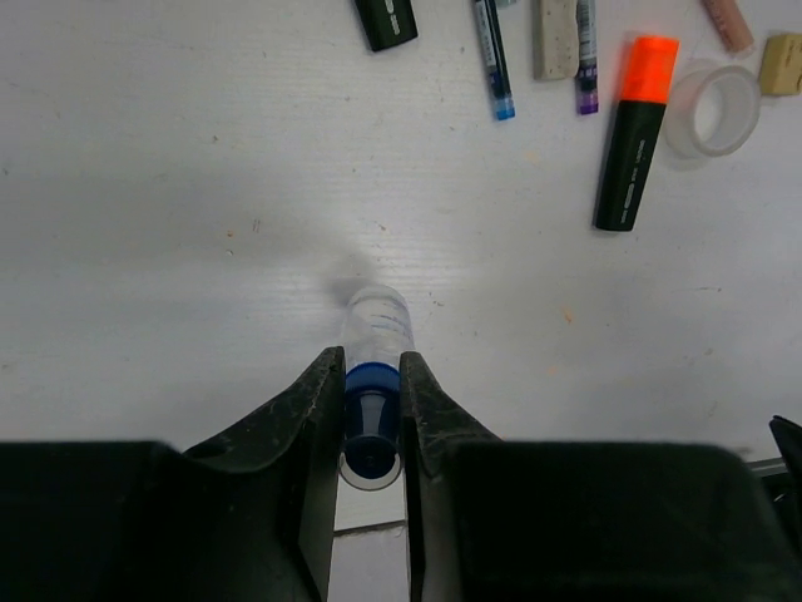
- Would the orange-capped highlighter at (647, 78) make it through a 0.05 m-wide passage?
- Yes
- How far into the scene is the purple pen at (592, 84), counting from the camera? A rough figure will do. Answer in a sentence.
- The distance from the camera to the purple pen at (592, 84) is 0.27 m.
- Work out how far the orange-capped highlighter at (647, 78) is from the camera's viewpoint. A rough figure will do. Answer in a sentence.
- The z-distance from the camera to the orange-capped highlighter at (647, 78) is 0.27 m.
